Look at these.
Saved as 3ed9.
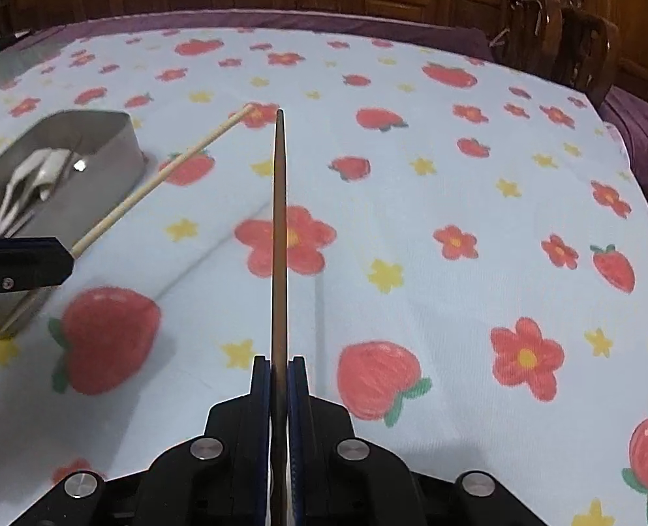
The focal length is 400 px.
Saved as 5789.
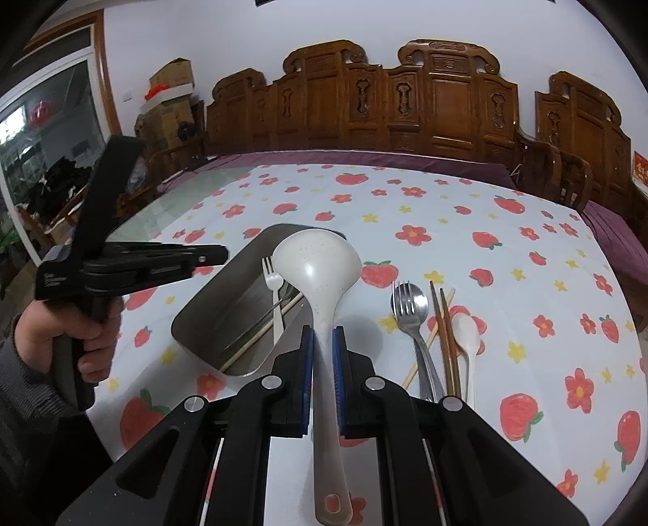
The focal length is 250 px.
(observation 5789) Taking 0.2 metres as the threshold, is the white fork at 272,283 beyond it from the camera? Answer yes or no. yes
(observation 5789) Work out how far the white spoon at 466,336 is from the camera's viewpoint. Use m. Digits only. 0.211
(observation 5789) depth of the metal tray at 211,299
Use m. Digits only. 0.268
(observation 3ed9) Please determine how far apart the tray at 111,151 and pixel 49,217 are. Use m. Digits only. 0.077
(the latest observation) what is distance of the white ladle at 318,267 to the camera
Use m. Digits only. 0.141
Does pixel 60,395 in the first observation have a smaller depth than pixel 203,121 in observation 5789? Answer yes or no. yes
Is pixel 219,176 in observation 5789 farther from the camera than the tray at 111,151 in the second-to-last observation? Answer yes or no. yes
